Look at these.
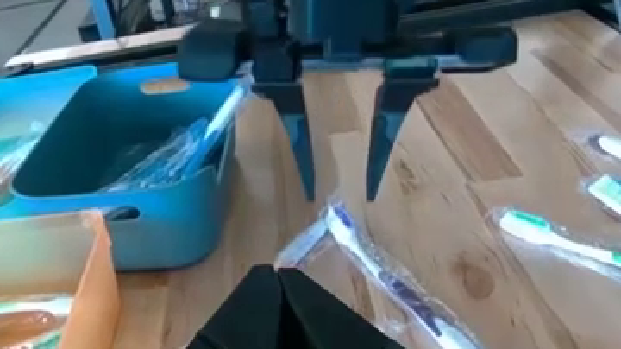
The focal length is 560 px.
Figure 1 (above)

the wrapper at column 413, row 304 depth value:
339mm.
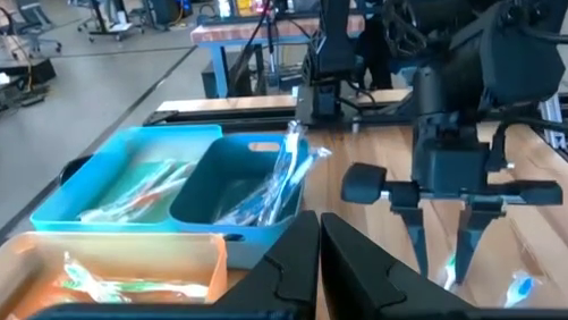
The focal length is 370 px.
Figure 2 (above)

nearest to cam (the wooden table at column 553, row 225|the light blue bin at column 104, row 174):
The wooden table.
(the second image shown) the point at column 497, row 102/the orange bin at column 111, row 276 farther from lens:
The orange bin at column 111, row 276.
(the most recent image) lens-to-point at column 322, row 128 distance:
721mm.
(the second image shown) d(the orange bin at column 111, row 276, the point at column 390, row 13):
418mm.
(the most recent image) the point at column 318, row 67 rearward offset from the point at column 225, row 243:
266mm.
